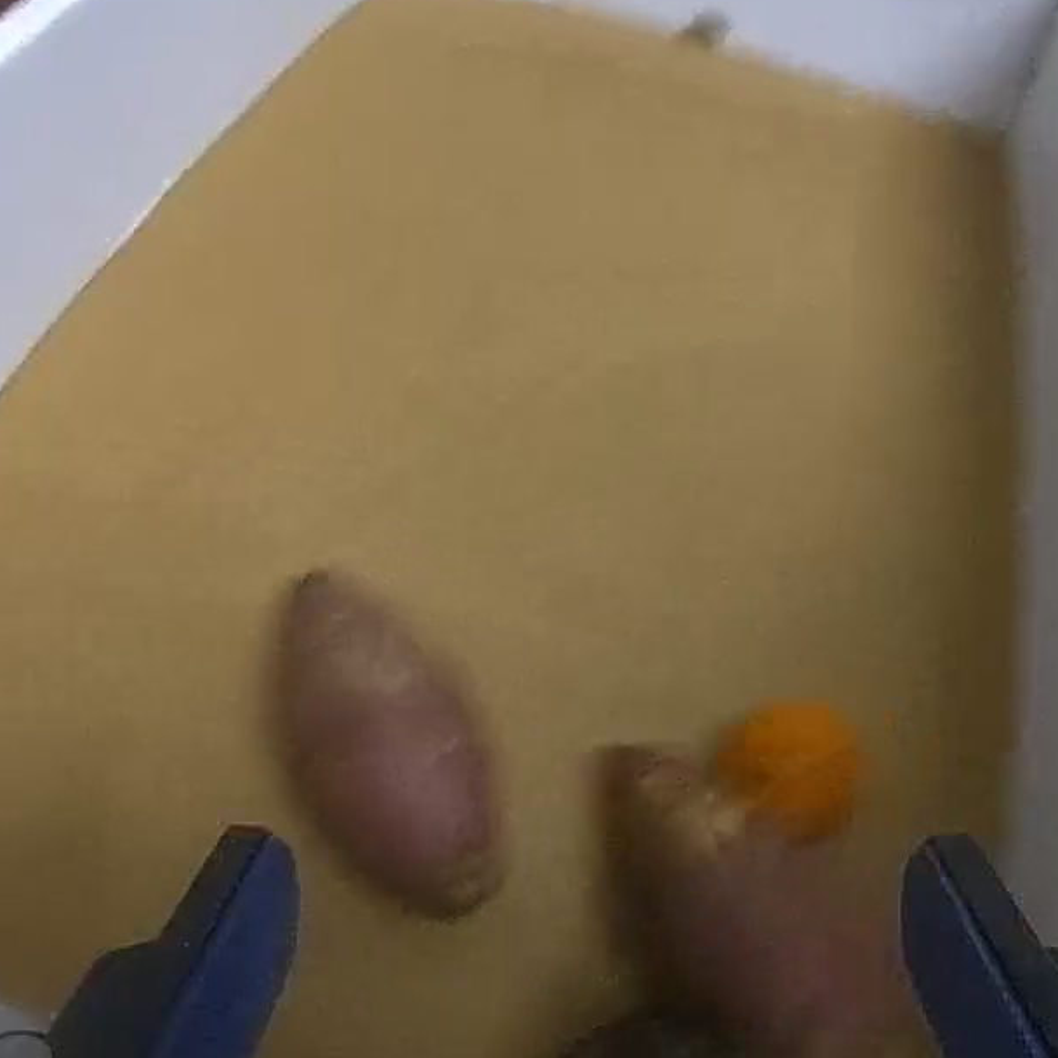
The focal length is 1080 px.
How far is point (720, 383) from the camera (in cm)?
32.2
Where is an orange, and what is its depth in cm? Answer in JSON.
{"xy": [794, 763], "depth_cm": 23.2}
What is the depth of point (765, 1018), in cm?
19.5
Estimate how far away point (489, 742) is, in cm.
24.6
